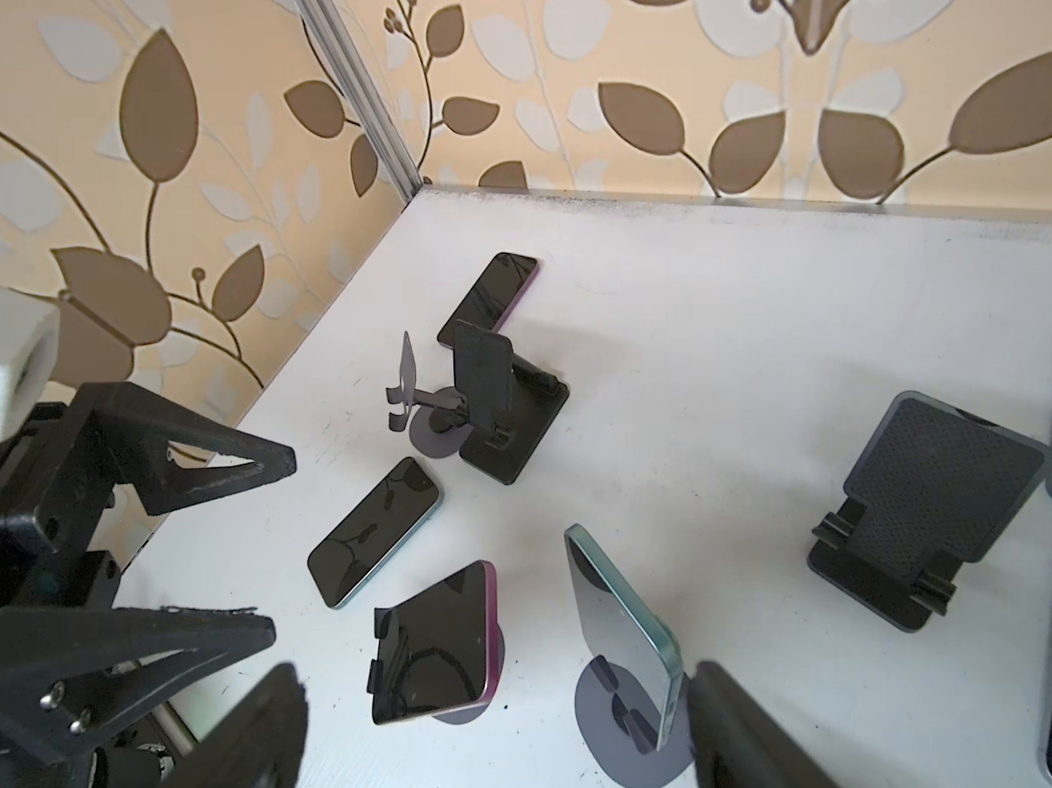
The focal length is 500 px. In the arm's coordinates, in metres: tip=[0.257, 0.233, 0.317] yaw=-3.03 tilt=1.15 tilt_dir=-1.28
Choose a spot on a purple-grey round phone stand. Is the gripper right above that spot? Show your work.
Purple-grey round phone stand: pixel (639, 772)
Spot straight below the gripper: (663, 781)
Offset right in the image ≈ -0.014 m
Offset up in the image ≈ 0.005 m
Image right, in the arm's axes = (cos(yaw), sin(yaw)) = (cos(-3.03), sin(-3.03)) = (-0.994, -0.111)
Image up, in the arm's axes = (-sin(yaw), cos(yaw)) = (0.111, -0.994)
Move = offset right × image right + offset up × image up = -0.014 × (-0.994, -0.111) + 0.005 × (0.111, -0.994) = (0.014, -0.003) m
Target = tip + move = (0.257, 0.233) + (0.014, -0.003) = (0.271, 0.230) m
Distance to move = √(0.014² + (-0.003)²) = 0.014 m
Lined up (within 0.02 m)? 0.014 < 0.02, so yes
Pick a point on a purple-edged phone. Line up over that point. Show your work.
Purple-edged phone: pixel (436, 666)
Spot straight below the gripper: (663, 781)
Offset right in the image ≈ -0.111 m
Offset up in the image ≈ 0.050 m
Image right, in the arm's axes = (cos(yaw), sin(yaw)) = (cos(-3.03), sin(-3.03)) = (-0.994, -0.111)
Image up, in the arm's axes = (-sin(yaw), cos(yaw)) = (0.111, -0.994)
Move = offset right × image right + offset up × image up = -0.111 × (-0.994, -0.111) + 0.050 × (0.111, -0.994) = (0.116, -0.037) m
Target = tip + move = (0.257, 0.233) + (0.116, -0.037) = (0.373, 0.196) m
Distance to move = √(0.116² + (-0.037)²) = 0.122 m
Lined up before moving (within 0.02 m)? 0.122 ≥ 0.02, so no
